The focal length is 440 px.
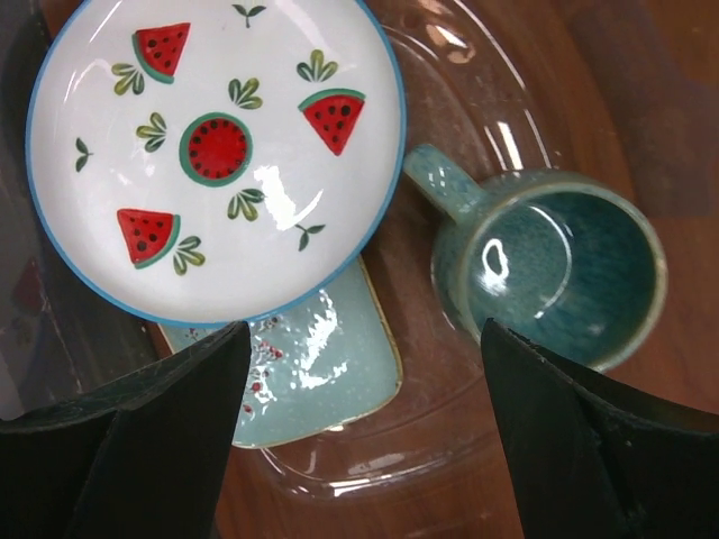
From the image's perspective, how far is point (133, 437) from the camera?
0.08 m

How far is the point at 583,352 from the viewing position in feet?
0.70

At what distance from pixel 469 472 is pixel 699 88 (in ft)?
0.93

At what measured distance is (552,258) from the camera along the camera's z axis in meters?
0.26

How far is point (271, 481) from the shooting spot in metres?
0.33

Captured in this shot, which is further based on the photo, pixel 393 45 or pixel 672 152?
pixel 393 45

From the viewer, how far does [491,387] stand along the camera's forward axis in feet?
0.45

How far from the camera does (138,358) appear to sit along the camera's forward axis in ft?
1.01

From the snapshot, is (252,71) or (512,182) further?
(252,71)

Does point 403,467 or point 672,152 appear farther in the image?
point 403,467

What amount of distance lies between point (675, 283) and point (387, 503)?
0.25m

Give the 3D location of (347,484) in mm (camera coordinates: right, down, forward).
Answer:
(-15, 154, 324)

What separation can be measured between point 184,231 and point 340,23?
0.456 ft

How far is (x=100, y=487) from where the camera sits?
0.219 feet

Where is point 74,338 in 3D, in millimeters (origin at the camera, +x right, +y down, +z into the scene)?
(-208, 44, 310)

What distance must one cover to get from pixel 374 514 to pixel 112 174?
0.29 metres

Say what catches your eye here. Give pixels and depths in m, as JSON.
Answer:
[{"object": "mint-green tray", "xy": [303, 382], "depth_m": 0.295}, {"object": "teal mug", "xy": [549, 281], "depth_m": 0.264}]

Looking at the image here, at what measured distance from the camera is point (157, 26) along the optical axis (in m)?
0.25
